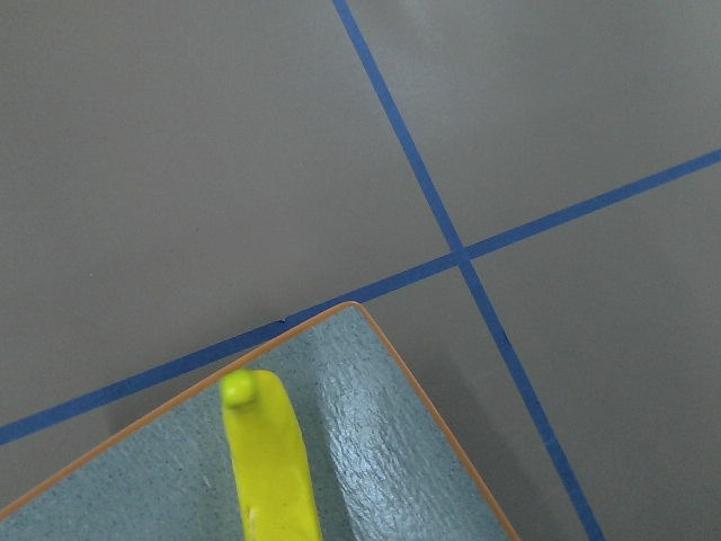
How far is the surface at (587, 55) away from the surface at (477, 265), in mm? Roughly 219 mm.
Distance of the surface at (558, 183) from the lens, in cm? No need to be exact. The surface at (558, 183) sits about 41 cm away.
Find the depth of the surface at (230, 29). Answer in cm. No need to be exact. The camera is 40 cm from the surface at (230, 29).
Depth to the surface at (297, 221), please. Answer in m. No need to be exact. It's about 0.37 m away.
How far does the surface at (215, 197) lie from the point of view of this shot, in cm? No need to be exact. That's 36 cm.
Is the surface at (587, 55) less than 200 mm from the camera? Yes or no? no
